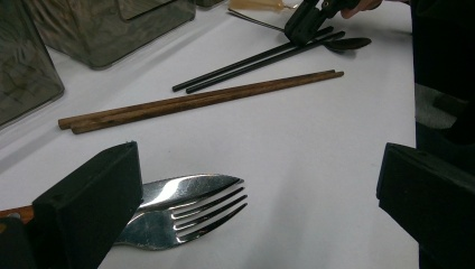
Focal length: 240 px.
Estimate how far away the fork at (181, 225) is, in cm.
12.6
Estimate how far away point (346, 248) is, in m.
0.140
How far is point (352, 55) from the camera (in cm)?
29.4
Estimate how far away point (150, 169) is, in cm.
15.6
